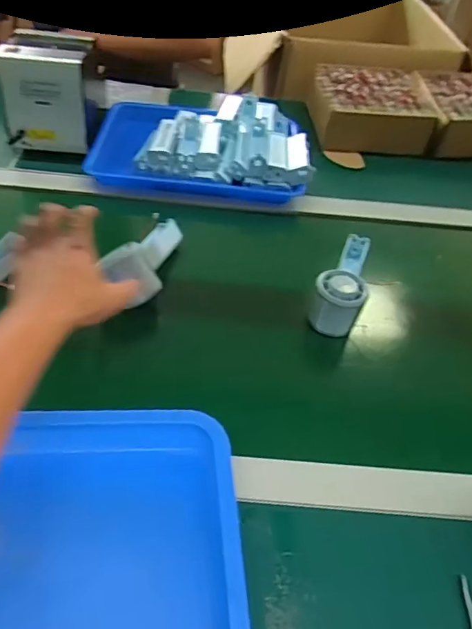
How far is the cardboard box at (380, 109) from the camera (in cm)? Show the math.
Edges: (307, 105), (437, 113)
Physical size: about 24.4 cm
Size in pixels = sqrt((437 - 307)^2 + (113 - 105)^2) = 130 px
Focal length: about 490 px
Depth = focal length * physical size / size in pixels = 490 * 24.4 / 130 = 92.0 cm
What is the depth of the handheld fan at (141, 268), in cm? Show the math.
Edges: (107, 279), (183, 234)
Physical size: about 10.6 cm
Size in pixels = sqrt((183 - 107)^2 + (279 - 234)^2) = 88 px
Depth = focal length * physical size / size in pixels = 490 * 10.6 / 88 = 59.0 cm
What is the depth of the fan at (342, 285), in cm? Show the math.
Edges: (353, 233), (331, 337)
Physical size: about 13.1 cm
Size in pixels = sqrt((353 - 331)^2 + (337 - 233)^2) = 106 px
Depth = focal length * physical size / size in pixels = 490 * 13.1 / 106 = 60.6 cm
